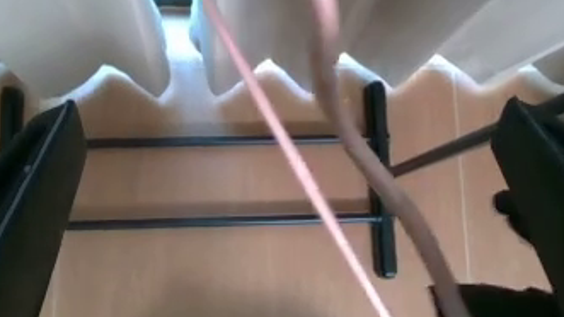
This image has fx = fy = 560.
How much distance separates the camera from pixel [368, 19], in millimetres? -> 978 millimetres
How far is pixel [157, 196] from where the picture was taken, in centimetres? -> 111.0 centimetres
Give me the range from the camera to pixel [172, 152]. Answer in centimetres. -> 113.1 centimetres
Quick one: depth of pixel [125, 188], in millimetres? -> 1106 millimetres
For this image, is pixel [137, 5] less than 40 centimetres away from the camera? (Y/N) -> N
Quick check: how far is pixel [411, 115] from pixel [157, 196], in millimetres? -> 560 millimetres
